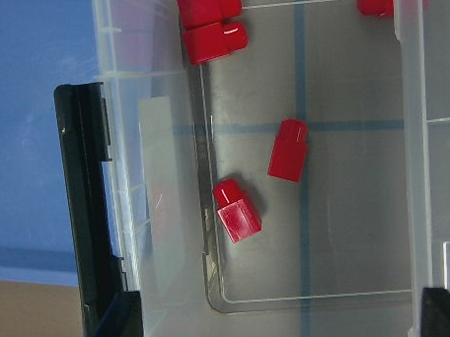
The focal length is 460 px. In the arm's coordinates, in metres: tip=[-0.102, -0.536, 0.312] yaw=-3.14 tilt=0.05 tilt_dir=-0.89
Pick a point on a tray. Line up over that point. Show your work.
Tray: pixel (5, 113)
Where the gripper would land: (267, 173)
Error right in the picture ≈ -0.272 m
Error up in the picture ≈ 0.060 m
Picture right, in the arm's axes = (cos(yaw), sin(yaw)) = (cos(-3.14), sin(-3.14)) = (-1.000, -0.002)
Picture up, in the arm's axes = (-sin(yaw), cos(yaw)) = (0.002, -1.000)
Move = error right × picture right + error up × picture up = -0.272 × (-1.000, -0.002) + 0.060 × (0.002, -1.000) = (0.272, -0.059) m
Goal = tip + move = (-0.102, -0.536) + (0.272, -0.059) = (0.170, -0.595) m
Length of the move = √(0.272² + (-0.059)²) = 0.278 m
Lined up before the move (within 0.02 m)? 0.278 ≥ 0.02, so no
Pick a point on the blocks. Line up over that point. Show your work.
Blocks: pixel (287, 150)
Where the gripper would land: (267, 173)
Error right in the picture ≈ 0.019 m
Error up in the picture ≈ 0.022 m
Picture right, in the arm's axes = (cos(yaw), sin(yaw)) = (cos(-3.14), sin(-3.14)) = (-1.000, -0.002)
Picture up, in the arm's axes = (-sin(yaw), cos(yaw)) = (0.002, -1.000)
Move = error right × picture right + error up × picture up = 0.019 × (-1.000, -0.002) + 0.022 × (0.002, -1.000) = (-0.019, -0.022) m
Goal = tip + move = (-0.102, -0.536) + (-0.019, -0.022) = (-0.121, -0.558) m
Length of the move = √((-0.019)² + (-0.022)²) = 0.029 m
Lined up before the move (within 0.02 m)? 0.029 ≥ 0.02, so no
